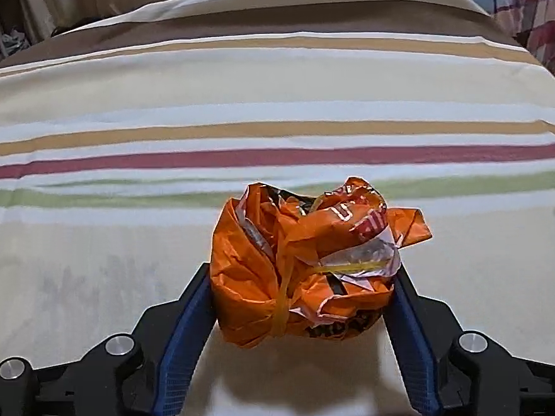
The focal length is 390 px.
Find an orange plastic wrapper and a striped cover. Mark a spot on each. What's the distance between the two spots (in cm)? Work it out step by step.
Orange plastic wrapper: pixel (305, 267), depth ≈ 9.4 cm
Striped cover: pixel (18, 209), depth ≈ 16.0 cm
Difference across the image ≈ 14.4 cm
Depth difference = 16.0 − 9.4 = 6.6 cm
Straight-line distance = √(difference across the image² + depth difference²) = √(14.4² + 6.6²) = 15.8 cm
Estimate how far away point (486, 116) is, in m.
0.208
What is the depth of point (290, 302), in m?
0.092
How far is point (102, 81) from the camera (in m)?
0.229
